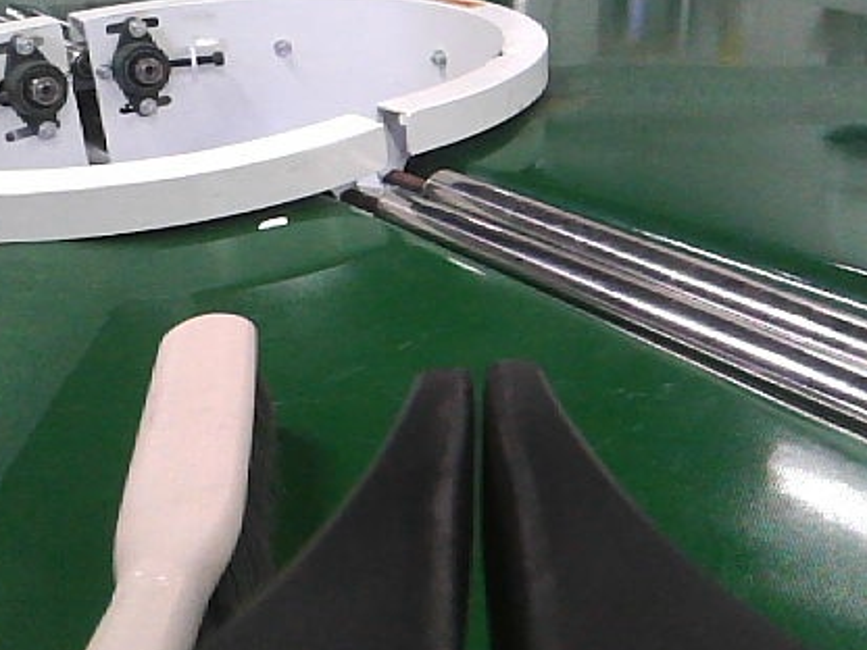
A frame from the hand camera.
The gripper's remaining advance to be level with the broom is 156 mm.
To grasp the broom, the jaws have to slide left.
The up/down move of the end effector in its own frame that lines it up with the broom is 123 mm down.
